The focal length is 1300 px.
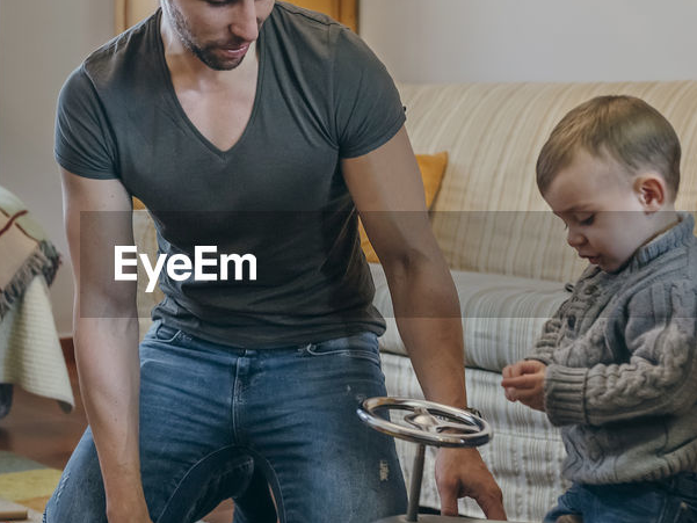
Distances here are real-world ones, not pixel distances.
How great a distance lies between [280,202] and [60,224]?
9.04 feet

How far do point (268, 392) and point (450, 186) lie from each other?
1.52 meters

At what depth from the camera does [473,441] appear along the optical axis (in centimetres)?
128

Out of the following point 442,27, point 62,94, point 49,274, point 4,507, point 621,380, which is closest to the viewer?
point 621,380

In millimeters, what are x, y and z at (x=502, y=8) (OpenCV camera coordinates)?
(442, -726, 3748)

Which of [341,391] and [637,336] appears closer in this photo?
[637,336]

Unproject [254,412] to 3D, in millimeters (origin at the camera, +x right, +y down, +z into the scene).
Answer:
(-129, 206, 1770)

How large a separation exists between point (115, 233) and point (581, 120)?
0.67m

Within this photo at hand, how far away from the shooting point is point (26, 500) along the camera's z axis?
2502 millimetres

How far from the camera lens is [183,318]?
1862 mm

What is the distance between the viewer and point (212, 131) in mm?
1722

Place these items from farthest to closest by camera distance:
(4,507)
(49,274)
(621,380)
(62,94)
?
(49,274)
(4,507)
(62,94)
(621,380)

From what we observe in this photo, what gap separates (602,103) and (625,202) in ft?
0.35

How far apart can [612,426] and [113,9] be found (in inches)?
138

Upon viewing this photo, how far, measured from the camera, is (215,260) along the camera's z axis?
1.81 m

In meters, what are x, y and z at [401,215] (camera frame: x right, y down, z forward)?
(0.07, -0.06, 1.71)

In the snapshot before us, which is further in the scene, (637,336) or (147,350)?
(147,350)

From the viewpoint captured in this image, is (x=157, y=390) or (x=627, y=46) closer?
(x=157, y=390)

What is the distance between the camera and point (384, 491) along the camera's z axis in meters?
1.72

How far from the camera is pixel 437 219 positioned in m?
3.18

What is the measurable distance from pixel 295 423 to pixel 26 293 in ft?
4.94

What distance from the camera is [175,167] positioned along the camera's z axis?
172 centimetres

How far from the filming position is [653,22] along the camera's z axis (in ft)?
11.1
